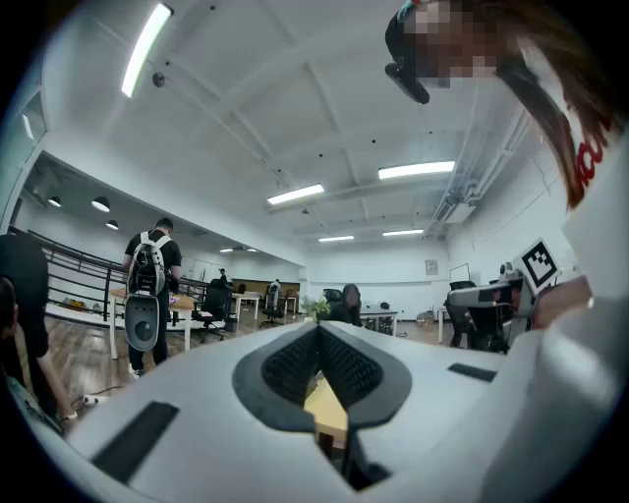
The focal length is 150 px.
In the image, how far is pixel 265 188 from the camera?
3526mm

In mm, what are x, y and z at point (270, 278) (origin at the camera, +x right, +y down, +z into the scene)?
(-1784, 1087, 5707)

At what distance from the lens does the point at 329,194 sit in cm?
339.1

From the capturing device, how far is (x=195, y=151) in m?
2.252

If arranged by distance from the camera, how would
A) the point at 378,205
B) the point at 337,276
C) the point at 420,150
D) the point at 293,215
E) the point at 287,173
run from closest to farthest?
1. the point at 420,150
2. the point at 287,173
3. the point at 378,205
4. the point at 293,215
5. the point at 337,276

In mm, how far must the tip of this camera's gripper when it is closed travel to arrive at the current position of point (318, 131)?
2947

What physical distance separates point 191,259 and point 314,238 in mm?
4489

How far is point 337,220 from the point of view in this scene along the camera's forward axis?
4681 mm

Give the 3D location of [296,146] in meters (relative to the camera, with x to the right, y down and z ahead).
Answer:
(-0.365, -1.992, 2.459)

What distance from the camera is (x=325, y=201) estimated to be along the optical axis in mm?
3536

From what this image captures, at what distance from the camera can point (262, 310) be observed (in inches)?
140.18

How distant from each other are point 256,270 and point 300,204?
3511 millimetres

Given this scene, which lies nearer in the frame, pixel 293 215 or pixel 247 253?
pixel 293 215

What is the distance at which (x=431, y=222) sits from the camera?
139.07 inches

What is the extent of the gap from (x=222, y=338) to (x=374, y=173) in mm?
4435

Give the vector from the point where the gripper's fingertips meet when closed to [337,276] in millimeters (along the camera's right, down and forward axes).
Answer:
(833, 910, 5434)

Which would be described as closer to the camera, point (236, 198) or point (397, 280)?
point (236, 198)

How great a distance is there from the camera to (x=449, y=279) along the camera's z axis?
406.4cm

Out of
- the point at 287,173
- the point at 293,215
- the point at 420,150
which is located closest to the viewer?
the point at 420,150

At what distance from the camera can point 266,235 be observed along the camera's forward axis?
4.296 meters

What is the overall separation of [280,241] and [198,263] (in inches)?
116.31

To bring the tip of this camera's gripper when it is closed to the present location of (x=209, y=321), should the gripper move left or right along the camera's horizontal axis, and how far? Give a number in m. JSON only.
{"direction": "left", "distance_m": 1.815}

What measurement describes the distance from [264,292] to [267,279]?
52.1cm

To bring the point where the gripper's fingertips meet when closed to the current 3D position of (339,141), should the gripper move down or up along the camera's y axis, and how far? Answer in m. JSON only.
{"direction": "up", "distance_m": 1.982}

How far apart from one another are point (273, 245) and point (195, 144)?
3.337 metres

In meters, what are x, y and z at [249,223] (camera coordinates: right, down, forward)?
(-1.766, -0.744, 3.708)

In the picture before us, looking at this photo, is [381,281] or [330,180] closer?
[330,180]
